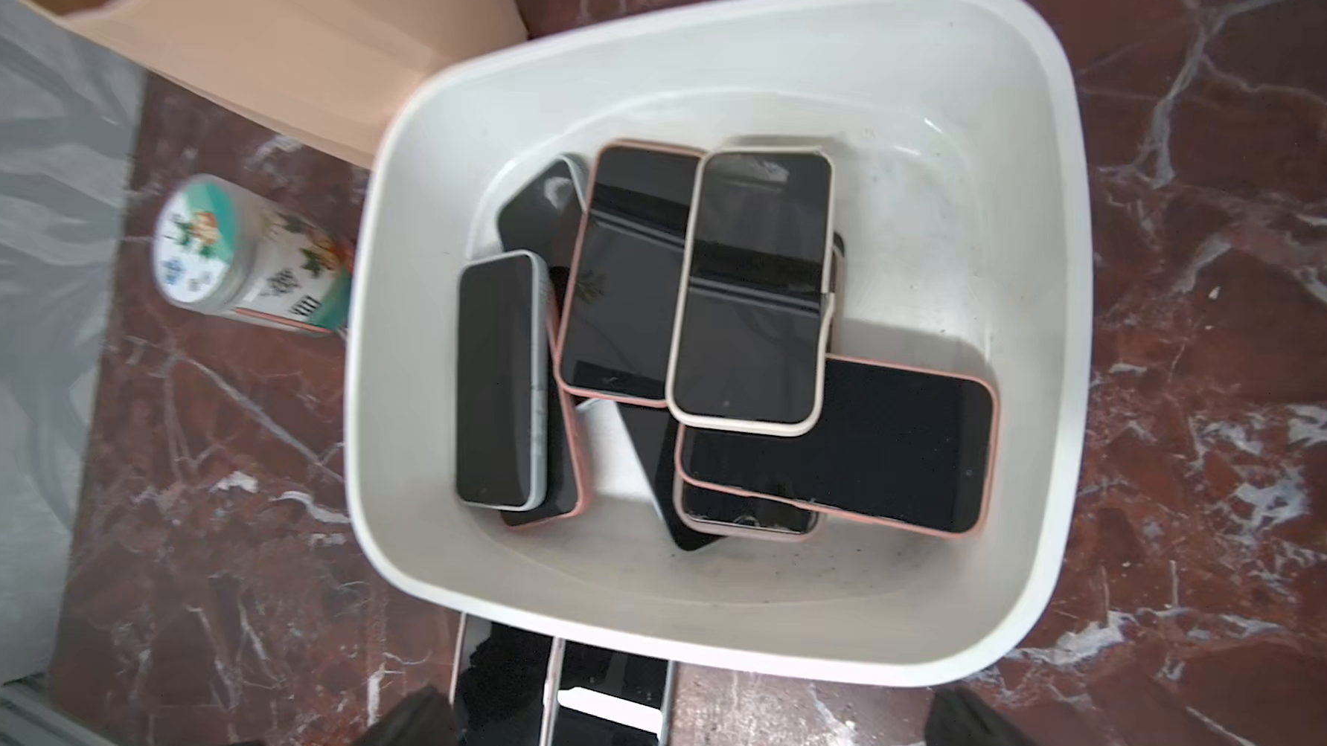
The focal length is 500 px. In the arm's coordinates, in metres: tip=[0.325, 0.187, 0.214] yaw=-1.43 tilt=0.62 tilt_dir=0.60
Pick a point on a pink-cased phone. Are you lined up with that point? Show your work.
Pink-cased phone: pixel (693, 481)
Spot straight below the gripper: (801, 548)
Offset right in the picture ~ -0.049 m
Offset up in the picture ~ 0.036 m
Picture right, in the arm's axes = (cos(yaw), sin(yaw)) = (cos(-1.43), sin(-1.43)) = (0.140, -0.990)
Picture up, in the arm's axes = (-sin(yaw), cos(yaw)) = (0.990, 0.140)
Move = offset right * picture right + offset up * picture up = -0.049 * (0.140, -0.990) + 0.036 * (0.990, 0.140) = (0.029, 0.054) m
New position = tip + move = (0.325, 0.187) + (0.029, 0.054) = (0.354, 0.241) m
Length of the move = sqrt(0.029**2 + 0.054**2) = 0.061 m
Lined up (within 0.02 m)? 0.061 >= 0.02, so no
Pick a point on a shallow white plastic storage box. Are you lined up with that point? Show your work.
Shallow white plastic storage box: pixel (916, 72)
Spot straight below the gripper: (801, 548)
Offset right in the picture ~ 0.064 m
Offset up in the picture ~ 0.223 m
Picture right, in the arm's axes = (cos(yaw), sin(yaw)) = (cos(-1.43), sin(-1.43)) = (0.140, -0.990)
Picture up, in the arm's axes = (-sin(yaw), cos(yaw)) = (0.990, 0.140)
Move = offset right * picture right + offset up * picture up = 0.064 * (0.140, -0.990) + 0.223 * (0.990, 0.140) = (0.230, -0.032) m
New position = tip + move = (0.325, 0.187) + (0.230, -0.032) = (0.555, 0.155) m
Length of the move = sqrt(0.230**2 + (-0.032)**2) = 0.232 m
Lined up (within 0.02 m)? 0.232 >= 0.02, so no
